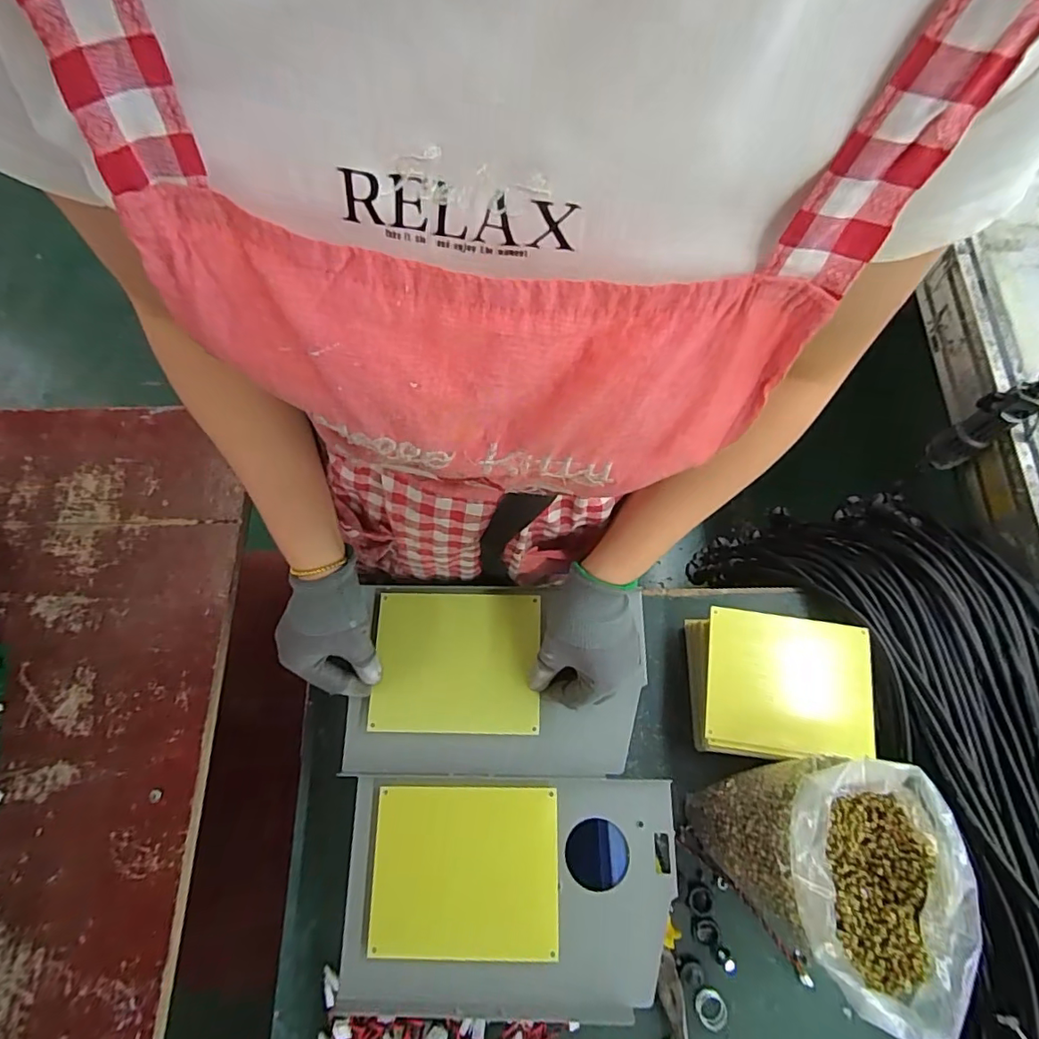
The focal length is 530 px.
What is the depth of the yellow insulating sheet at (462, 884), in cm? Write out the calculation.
Endpoints: (371, 873), (558, 873)
Physical size ≈ 15.6 cm
Apparent size = 558 - 371 = 187 px
Distance = focal length · physical size / apparent size = 530 · 15.6 / 187 = 44.2 cm
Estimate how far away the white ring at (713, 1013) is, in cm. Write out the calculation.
Endpoints: (700, 989), (721, 1031)
Physical size ≈ 4.2 cm
Apparent size = √((721 - 700)² + (1031 - 989)²) = 47 px
Distance = focal length · physical size / apparent size = 530 · 4.2 / 47 = 47.4 cm
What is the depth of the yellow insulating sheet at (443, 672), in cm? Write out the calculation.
Endpoints: (369, 696), (539, 696)
Physical size ≈ 15.7 cm
Apparent size = 539 - 369 = 170 px
Distance = focal length · physical size / apparent size = 530 · 15.7 / 170 = 48.9 cm
